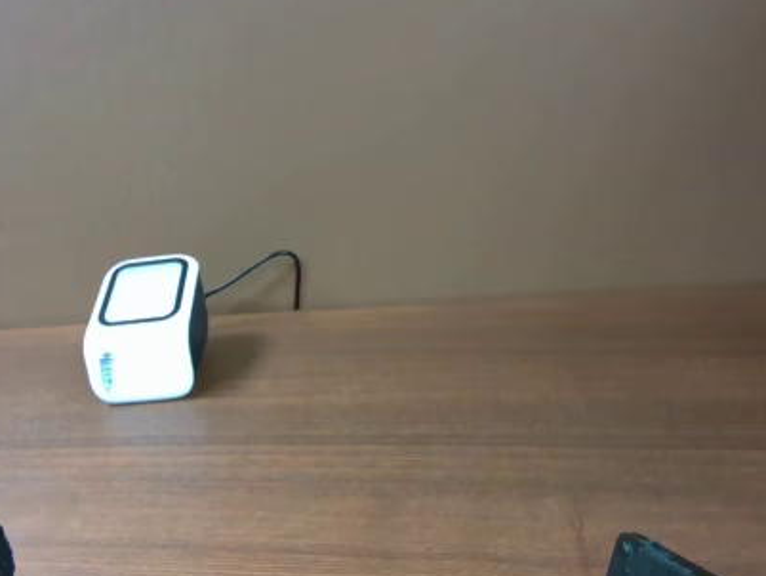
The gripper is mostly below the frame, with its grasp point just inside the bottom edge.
If the gripper moves 7.2 inches in the direction it points, is it still short of the white barcode scanner, or not?
Yep.
Do you need to move left to be aligned with the white barcode scanner?
Yep.
